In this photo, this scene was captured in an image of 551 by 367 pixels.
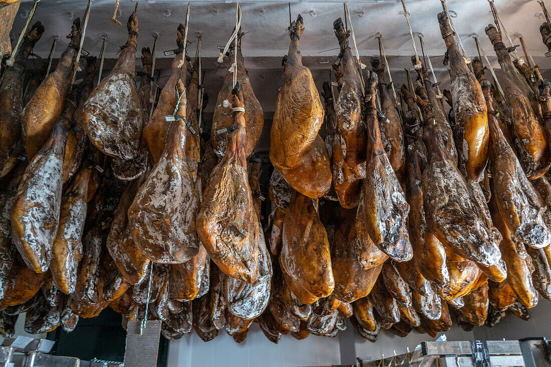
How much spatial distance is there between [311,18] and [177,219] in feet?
6.78

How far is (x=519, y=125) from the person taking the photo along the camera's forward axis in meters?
2.54

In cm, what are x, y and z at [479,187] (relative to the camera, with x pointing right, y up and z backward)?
(133, -3, -241)

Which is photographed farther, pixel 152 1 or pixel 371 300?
pixel 371 300

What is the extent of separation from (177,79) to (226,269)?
1.39m

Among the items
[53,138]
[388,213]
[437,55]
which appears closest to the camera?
[388,213]

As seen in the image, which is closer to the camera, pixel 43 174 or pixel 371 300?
pixel 43 174

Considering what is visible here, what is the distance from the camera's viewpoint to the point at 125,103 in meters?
2.30

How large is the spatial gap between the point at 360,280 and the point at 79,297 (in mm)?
2214

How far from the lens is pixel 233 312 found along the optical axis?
2787mm

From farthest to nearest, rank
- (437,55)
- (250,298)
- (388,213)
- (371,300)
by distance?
(371,300) > (437,55) > (250,298) > (388,213)

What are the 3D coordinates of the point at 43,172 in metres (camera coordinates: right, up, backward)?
(-1.37, 0.06, -2.18)

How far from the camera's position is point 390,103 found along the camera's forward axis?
9.12 ft

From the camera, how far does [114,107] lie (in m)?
2.22

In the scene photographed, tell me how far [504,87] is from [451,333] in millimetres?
3706

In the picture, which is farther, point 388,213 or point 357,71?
point 357,71

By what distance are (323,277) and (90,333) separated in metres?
3.87

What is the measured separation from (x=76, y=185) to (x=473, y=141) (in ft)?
8.72

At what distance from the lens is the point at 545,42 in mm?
2928

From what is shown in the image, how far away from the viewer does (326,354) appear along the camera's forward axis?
5707 mm

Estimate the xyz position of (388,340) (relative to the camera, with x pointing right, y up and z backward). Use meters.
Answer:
(1.73, -2.40, -5.65)

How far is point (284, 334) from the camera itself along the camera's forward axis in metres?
4.34

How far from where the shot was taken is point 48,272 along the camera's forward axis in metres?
2.92
